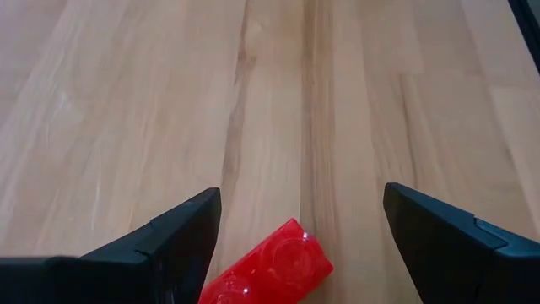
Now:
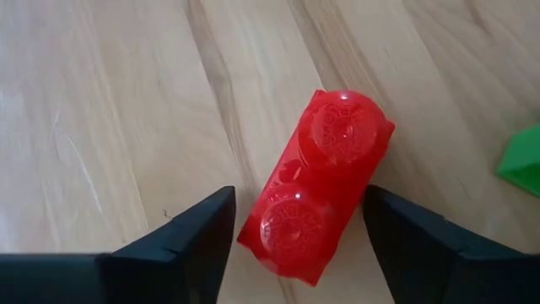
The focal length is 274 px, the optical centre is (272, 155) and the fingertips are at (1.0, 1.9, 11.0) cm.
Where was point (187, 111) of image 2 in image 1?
[196, 182]
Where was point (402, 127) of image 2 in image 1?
[343, 268]
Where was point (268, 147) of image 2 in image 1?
[241, 240]
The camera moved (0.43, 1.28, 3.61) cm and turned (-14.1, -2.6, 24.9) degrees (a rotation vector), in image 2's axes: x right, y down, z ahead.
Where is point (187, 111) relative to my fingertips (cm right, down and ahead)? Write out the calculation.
Match in image 1: (196, 182)
Lens distortion: small
Corrected for the turn = (196, 182) rotated by (14.1, 2.6, -24.9) degrees = (213, 143)
Parallax in y = 143 - 111 = 32 px
Pixels from centre = 143 - 155 = -12 px
Depth = (focal length * move down - pixels from centre * move ahead) / parallax = (274 * 1.28 - (-12) * 3.61) / 32 = (350.72 - (-43.32)) / 32 = 394.04 / 32 = 12.3 cm
Right of the camera = (x - centre x) * depth / focal length = (187 - 272) * 12.3 / 274 = -3.8 cm
Down from the camera = (y - centre y) * depth / focal length = (111 - 155) * 12.3 / 274 = -2.0 cm
From the fingertips = (right, down, depth) - fingertips = (-3.8, -2.0, 12.3) - (1.0, 1.9, 11.0) = (-4.8, -3.9, 1.3) cm
Would closing now pinch that exact spot? no
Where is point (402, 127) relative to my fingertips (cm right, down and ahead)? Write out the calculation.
Match in image 1: (343, 268)
Lens distortion: small
Corrected for the turn = (343, 268) rotated by (14.1, 2.6, -24.9) degrees = (378, 158)
Parallax in y = 158 - 127 = 31 px
Pixels from centre = 158 - 155 = 3 px
Depth = (focal length * move down - pixels from centre * move ahead) / parallax = (274 * 1.28 - 3 * 3.61) / 31 = (350.72 - 10.83) / 31 = 339.89 / 31 = 11.0 cm
Right of the camera = (x - centre x) * depth / focal length = (402 - 272) * 11.0 / 274 = 5.2 cm
Down from the camera = (y - centre y) * depth / focal length = (127 - 155) * 11.0 / 274 = -1.1 cm
From the fingertips = (right, down, depth) - fingertips = (5.2, -1.1, 11.0) - (1.0, 1.9, 11.0) = (4.2, -3.0, 0.0) cm
Would closing now pinch that exact spot? no
